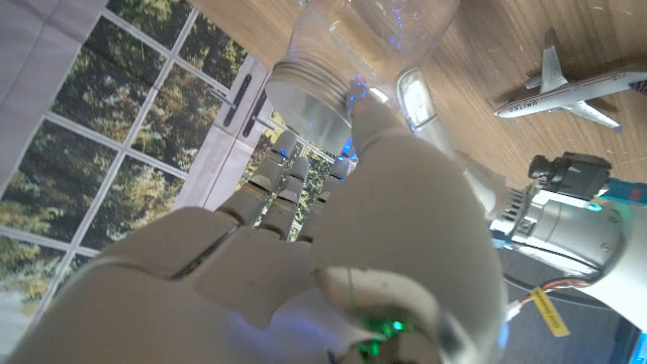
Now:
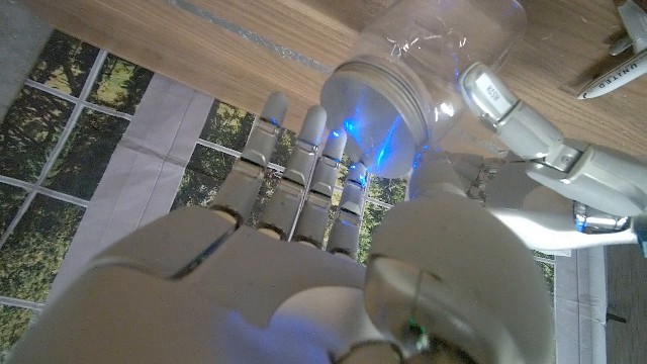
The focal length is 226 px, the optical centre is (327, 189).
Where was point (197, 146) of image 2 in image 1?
[102, 19]
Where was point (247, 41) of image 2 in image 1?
out of view
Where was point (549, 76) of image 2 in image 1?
[482, 86]
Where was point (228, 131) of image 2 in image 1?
[152, 16]
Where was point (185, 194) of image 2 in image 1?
[81, 82]
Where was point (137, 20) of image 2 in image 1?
out of view
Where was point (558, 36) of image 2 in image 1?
[500, 54]
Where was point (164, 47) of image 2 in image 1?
out of view
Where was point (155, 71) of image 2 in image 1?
out of view
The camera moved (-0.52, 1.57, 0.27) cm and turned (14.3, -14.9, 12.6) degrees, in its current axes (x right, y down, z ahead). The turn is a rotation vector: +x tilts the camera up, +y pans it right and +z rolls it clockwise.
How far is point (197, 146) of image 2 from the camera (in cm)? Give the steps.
Same point in image 1: (102, 19)
Lens distortion: small, but non-square pixels can throw off triangulation
Depth ≈ 54.0 cm
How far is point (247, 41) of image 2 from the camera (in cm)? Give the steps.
Same point in image 1: out of view, so can't triangulate
Depth ≈ 35.2 cm
